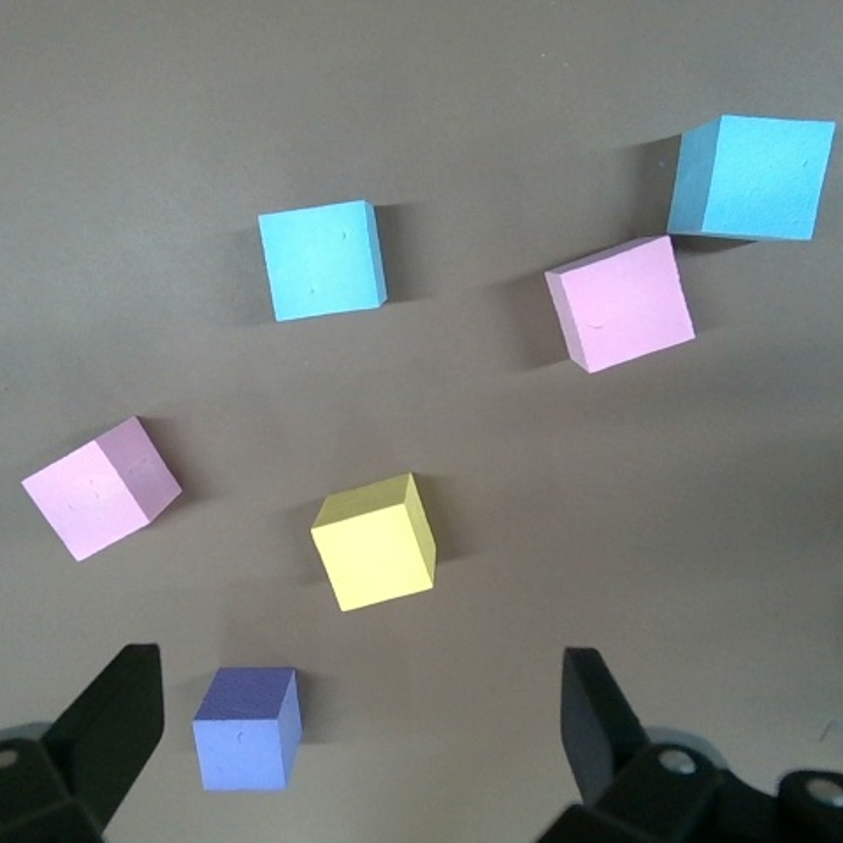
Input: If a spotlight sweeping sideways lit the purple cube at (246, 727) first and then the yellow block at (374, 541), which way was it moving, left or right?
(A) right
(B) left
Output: A
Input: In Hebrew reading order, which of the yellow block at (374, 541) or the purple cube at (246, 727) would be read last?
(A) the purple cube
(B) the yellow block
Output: A
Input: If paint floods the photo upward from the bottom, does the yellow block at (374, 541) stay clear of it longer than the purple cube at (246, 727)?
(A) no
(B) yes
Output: B
